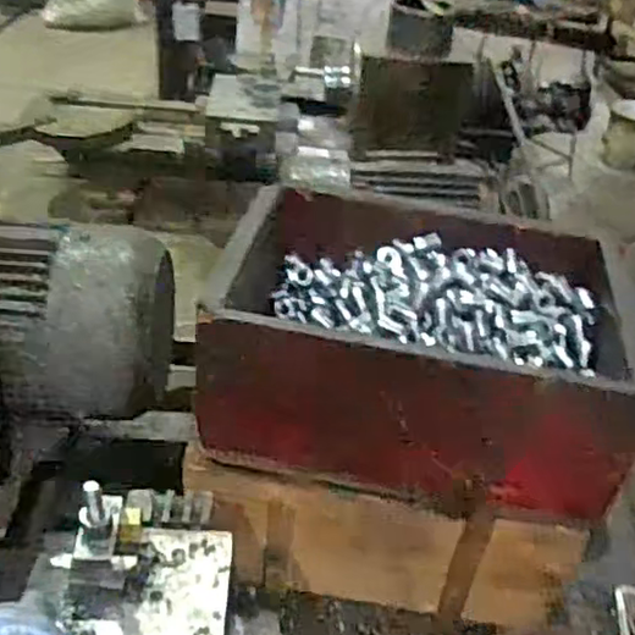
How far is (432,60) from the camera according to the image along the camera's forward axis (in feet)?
4.231

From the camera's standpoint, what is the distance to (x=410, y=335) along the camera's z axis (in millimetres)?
673

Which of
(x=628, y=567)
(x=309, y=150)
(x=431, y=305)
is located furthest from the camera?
(x=309, y=150)

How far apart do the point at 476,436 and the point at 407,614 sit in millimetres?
237

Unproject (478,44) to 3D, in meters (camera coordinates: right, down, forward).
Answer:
(0.265, -0.450, 1.290)

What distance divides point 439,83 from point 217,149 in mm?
387

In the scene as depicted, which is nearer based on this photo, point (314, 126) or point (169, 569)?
point (169, 569)

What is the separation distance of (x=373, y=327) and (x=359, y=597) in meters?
0.271

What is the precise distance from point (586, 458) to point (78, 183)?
1.104 metres

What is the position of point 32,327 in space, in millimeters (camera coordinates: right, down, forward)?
(-251, 9, 680)

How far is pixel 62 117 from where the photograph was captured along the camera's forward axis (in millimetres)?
1368

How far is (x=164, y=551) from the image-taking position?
55.9cm

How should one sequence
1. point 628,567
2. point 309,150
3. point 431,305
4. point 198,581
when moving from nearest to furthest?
1. point 198,581
2. point 431,305
3. point 628,567
4. point 309,150

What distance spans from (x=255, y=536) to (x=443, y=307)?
0.879ft

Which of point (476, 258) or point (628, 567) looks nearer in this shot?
point (476, 258)

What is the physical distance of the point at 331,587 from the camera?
0.746 meters

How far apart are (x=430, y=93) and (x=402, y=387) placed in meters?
0.829

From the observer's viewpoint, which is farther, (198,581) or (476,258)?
(476,258)

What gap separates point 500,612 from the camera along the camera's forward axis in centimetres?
74.5

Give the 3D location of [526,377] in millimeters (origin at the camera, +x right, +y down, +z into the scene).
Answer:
(154, 44, 568)

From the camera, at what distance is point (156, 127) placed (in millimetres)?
1374

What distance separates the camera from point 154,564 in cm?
54.9

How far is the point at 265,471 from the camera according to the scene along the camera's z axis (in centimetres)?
67.8
